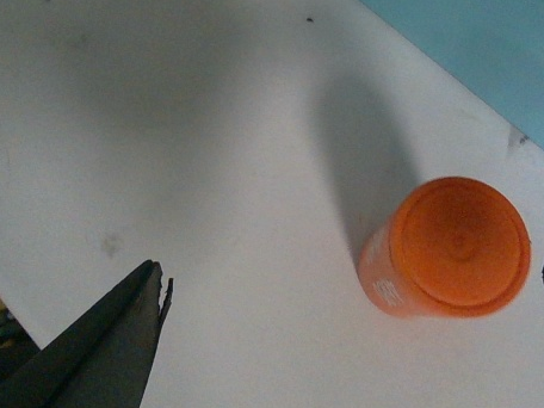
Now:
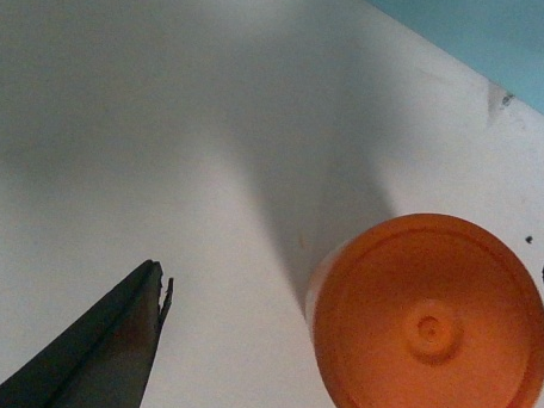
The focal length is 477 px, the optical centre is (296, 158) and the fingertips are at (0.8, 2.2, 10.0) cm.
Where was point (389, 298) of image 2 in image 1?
[438, 222]
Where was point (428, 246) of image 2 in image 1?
[465, 197]
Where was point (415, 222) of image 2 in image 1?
[459, 183]
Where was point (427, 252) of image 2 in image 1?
[464, 200]
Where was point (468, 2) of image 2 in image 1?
[503, 66]
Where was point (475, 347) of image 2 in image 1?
[485, 258]
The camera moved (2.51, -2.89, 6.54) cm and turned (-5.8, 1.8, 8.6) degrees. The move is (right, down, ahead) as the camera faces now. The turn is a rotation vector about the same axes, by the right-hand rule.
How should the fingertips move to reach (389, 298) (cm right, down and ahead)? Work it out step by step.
In image 1: (438, 222)
Lens distortion: small
With the camera's turn undone = (438, 222) rotated by (5.8, -1.8, -8.6) degrees = (425, 153)
Shift in y = 153 − 298 = -145 px
Pixels from centre = 153 − 158 = -5 px
Depth = (focal length × move down − pixels from centre × move ahead) / shift = (477 × (-2.89) − (-5) × 6.54) / (-145) = (-1378.53 − (-32.7)) / (-145) = -1345.83 / (-145) = 9.3 cm
Right of the camera = (x − centre x) × depth / focal length = (389 − 296) × 9.3 / 477 = 1.8 cm
Down from the camera = (y − centre y) × depth / focal length = (298 − 158) × 9.3 / 477 = 2.7 cm
From the fingertips = (right, down, depth) − fingertips = (1.8, 2.7, 9.3) − (0.8, 2.2, 10.0) = (1.0, 0.5, -0.7) cm
Would closing now pinch that exact spot? yes
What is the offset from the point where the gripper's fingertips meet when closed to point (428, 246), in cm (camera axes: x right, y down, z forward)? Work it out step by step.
In image 1: (465, 197)
Lens distortion: small
With the camera's turn undone = (465, 197) rotated by (5.8, -1.8, -8.6) degrees = (449, 124)
Shift in y = 124 − 246 = -122 px
Pixels from centre = 124 − 158 = -34 px
Depth = (focal length × move down − pixels from centre × move ahead) / shift = (477 × (-2.89) − (-34) × 6.54) / (-122) = (-1378.53 − (-222.36)) / (-122) = -1156.17 / (-122) = 9.5 cm
Right of the camera = (x − centre x) × depth / focal length = (428 − 296) × 9.5 / 477 = 2.6 cm
Down from the camera = (y − centre y) × depth / focal length = (246 − 158) × 9.5 / 477 = 1.8 cm
From the fingertips = (right, down, depth) − fingertips = (2.6, 1.8, 9.5) − (0.8, 2.2, 10.0) = (1.8, -0.4, -0.5) cm
Would closing now pinch that exact spot? yes
